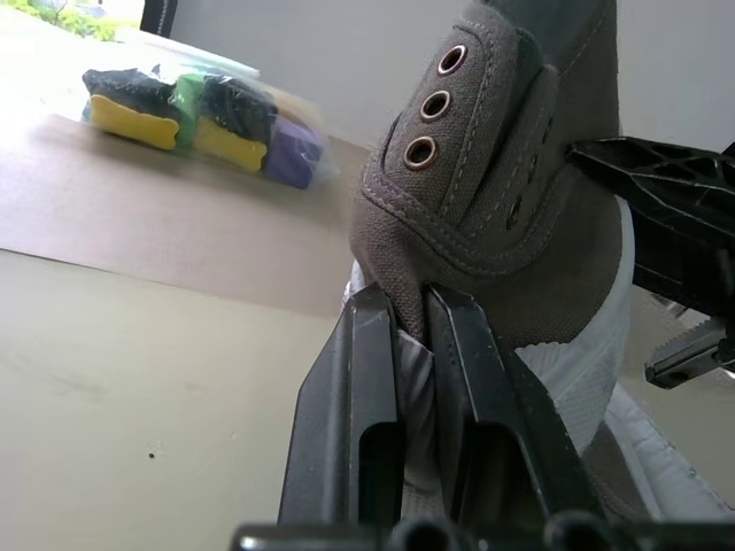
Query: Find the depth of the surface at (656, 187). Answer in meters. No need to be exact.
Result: 0.13 meters
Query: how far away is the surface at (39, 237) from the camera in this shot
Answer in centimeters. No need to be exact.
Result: 26 centimeters
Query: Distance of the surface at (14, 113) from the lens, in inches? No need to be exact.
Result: 14 inches
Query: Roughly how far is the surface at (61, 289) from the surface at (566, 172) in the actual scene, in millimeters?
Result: 254 millimeters
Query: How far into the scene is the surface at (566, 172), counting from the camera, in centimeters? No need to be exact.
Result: 12 centimeters
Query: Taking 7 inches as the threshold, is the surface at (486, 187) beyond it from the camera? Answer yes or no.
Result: No
